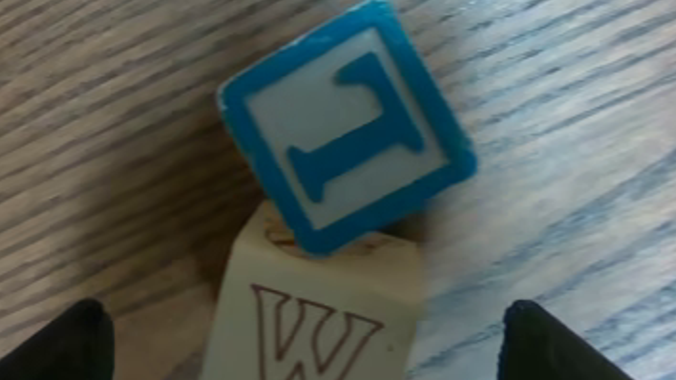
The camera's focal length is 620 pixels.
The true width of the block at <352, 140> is 0.029 m.
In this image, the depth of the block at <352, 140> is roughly 0.090 m.
